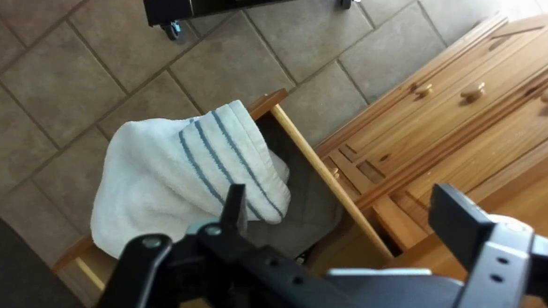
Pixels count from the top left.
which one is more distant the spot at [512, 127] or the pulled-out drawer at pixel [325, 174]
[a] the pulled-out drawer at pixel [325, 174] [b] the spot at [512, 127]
b

